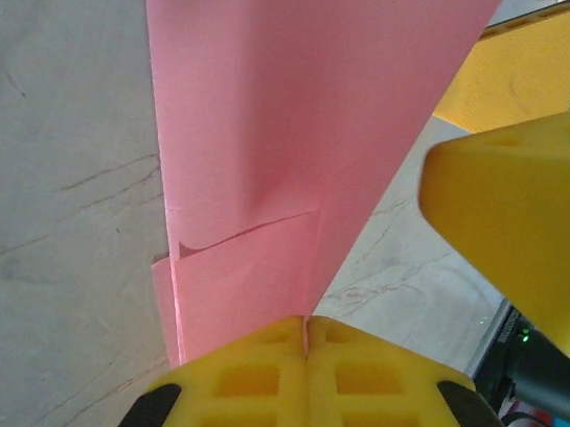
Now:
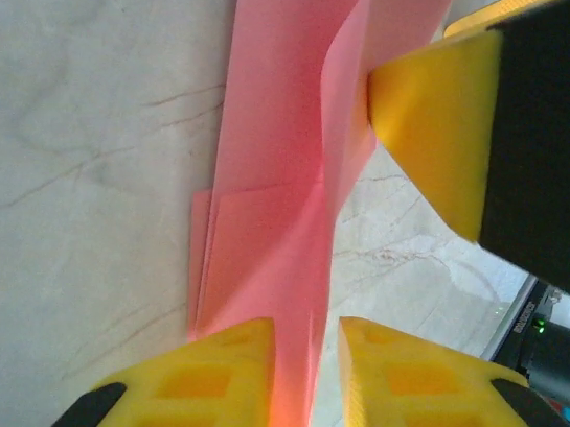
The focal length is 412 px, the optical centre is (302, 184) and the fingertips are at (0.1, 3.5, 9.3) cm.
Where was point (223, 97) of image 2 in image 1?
[153, 166]
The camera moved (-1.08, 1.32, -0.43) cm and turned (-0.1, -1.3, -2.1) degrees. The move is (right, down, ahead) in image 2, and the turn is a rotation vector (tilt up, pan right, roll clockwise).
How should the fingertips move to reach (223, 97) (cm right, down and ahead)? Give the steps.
In image 1: (153, 166)
Lens distortion: small
Without the rotation = (153, 166) rotated by (0.1, 1.3, 2.1) degrees = (164, 160)
Shift in y = 160 − 97 = 63 px
Pixels from centre = 160 − 184 = -24 px
Depth = (focal length × move down − pixels from centre × move ahead) ÷ shift = (412 × 1.32 − (-24) × (-0.43)) ÷ 63 = (543.84 − 10.32) ÷ 63 = 533.52 ÷ 63 = 8.5 cm
Right of the camera = (x − centre x) × depth ÷ focal length = (223 − 302) × 8.5 ÷ 412 = -1.6 cm
Down from the camera = (y − centre y) × depth ÷ focal length = (97 − 184) × 8.5 ÷ 412 = -1.8 cm
From the fingertips = (right, down, depth) − fingertips = (-1.6, -1.8, 8.5) − (0.1, 3.5, 9.3) = (-1.7, -5.3, -0.8) cm
Between the fingers? no
